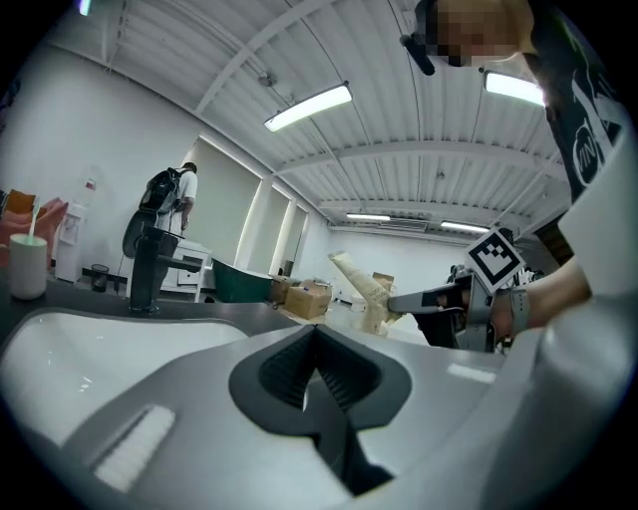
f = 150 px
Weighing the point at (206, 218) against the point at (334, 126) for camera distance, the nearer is the point at (334, 126).
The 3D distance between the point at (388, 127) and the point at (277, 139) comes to 1.82 metres.
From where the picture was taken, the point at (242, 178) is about 2.72 metres away.
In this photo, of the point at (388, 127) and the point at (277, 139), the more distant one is the point at (277, 139).
